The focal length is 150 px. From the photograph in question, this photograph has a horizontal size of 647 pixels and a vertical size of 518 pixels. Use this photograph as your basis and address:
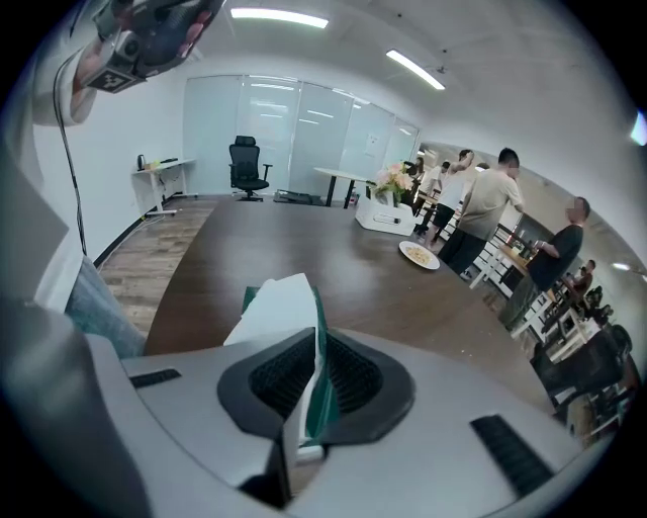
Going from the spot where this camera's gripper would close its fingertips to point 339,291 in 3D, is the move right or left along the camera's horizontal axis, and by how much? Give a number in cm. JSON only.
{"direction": "right", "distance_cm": 4.4}

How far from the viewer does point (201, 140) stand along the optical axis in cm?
212.9

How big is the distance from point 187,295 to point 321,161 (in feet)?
11.896

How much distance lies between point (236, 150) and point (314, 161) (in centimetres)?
165.7

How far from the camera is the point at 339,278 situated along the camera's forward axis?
1.109ft

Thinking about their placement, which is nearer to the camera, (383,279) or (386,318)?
(386,318)

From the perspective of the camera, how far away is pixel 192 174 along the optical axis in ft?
8.027

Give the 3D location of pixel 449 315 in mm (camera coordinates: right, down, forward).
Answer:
(323, 151, 303)

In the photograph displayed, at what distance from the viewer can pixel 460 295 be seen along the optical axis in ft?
1.213

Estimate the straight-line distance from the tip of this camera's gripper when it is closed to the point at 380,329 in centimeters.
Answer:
20.4

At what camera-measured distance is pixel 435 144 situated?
2.949 meters

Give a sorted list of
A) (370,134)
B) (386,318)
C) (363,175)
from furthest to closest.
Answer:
(363,175) → (370,134) → (386,318)

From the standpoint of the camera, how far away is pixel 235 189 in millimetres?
2955

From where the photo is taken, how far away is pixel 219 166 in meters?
2.571

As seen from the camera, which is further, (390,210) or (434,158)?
(434,158)

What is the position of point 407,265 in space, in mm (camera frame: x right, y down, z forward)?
(269, 32, 436)

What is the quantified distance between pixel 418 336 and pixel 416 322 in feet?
0.110

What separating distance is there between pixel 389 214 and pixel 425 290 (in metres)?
0.315

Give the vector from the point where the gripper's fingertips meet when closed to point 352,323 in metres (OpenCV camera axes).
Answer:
(0.062, 0.067, 0.148)

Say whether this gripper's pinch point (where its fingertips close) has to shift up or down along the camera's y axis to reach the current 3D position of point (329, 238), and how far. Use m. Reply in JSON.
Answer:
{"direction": "up", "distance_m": 0.106}

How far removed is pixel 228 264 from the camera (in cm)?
30.2

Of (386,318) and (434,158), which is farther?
(434,158)

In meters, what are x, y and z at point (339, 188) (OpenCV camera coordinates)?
(0.459, -1.684, 3.663)

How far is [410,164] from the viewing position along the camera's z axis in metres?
1.547

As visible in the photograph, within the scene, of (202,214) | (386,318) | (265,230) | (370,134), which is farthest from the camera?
(370,134)

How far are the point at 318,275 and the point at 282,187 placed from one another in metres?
3.399

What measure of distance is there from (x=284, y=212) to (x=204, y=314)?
443 millimetres
